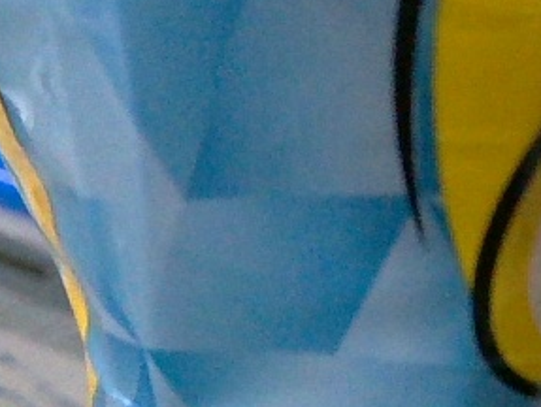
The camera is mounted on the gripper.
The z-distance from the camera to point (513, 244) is 5.7 centimeters.
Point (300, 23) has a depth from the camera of 5.3 centimeters.
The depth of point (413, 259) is 5.9 centimeters.
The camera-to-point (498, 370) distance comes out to 6.0 centimeters.
